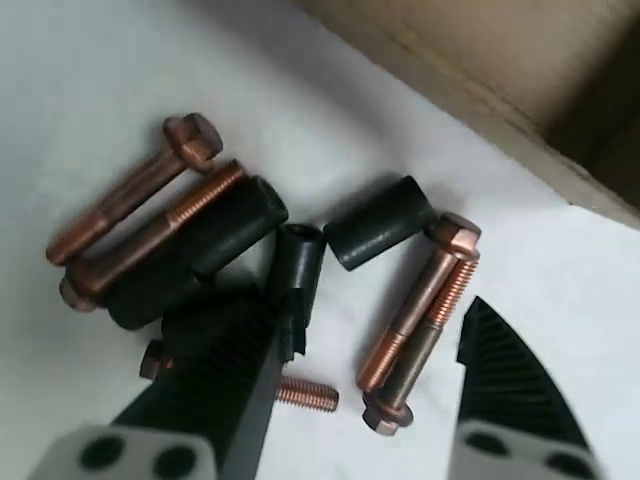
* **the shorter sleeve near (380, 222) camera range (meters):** 0.137
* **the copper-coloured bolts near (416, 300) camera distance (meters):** 0.153
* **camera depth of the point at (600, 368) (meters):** 0.170
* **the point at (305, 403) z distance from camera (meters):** 0.168
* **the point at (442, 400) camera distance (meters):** 0.175
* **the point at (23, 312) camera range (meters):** 0.167
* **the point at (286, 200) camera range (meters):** 0.152
